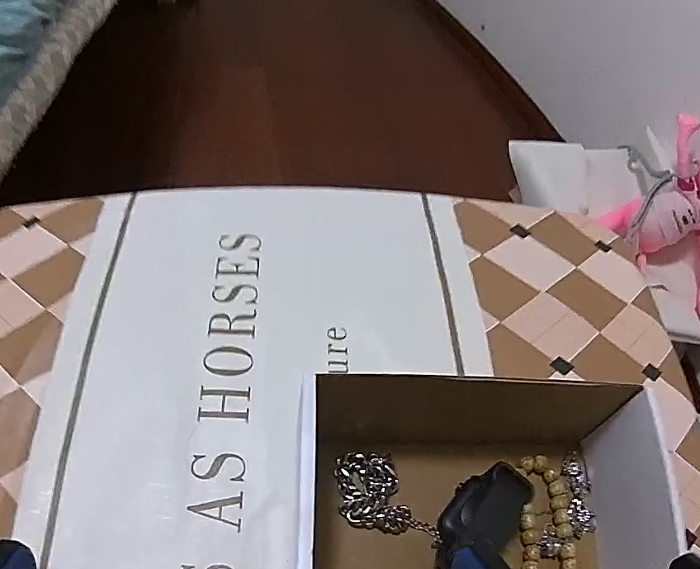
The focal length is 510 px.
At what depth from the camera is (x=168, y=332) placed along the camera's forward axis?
0.953ft

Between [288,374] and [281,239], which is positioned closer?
[288,374]

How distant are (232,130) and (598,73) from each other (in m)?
0.912

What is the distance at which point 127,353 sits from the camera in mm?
277

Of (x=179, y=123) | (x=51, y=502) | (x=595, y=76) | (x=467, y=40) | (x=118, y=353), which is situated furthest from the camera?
(x=467, y=40)

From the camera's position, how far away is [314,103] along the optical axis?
134.4cm

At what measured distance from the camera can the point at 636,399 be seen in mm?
229

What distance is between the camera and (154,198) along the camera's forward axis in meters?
0.368

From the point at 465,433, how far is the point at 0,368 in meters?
0.280

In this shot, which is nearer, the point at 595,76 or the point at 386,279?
the point at 386,279

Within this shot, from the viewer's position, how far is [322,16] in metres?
1.821

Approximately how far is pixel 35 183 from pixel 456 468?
119.4 centimetres

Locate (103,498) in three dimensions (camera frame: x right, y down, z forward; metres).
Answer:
(-0.125, 0.107, 0.220)

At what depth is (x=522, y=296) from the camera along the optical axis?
13.56 inches

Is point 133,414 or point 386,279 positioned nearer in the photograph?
point 133,414

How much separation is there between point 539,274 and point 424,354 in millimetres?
125

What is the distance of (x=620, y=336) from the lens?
0.338 metres

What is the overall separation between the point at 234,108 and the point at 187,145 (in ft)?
0.665

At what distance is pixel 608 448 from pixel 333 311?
0.184 m

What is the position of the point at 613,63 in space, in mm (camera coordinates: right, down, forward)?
(614, -526, 965)

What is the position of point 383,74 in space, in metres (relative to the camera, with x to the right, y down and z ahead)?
(0.130, -0.663, 1.507)

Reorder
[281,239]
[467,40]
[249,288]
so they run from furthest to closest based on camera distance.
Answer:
[467,40] → [281,239] → [249,288]

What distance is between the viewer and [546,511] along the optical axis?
0.246 m
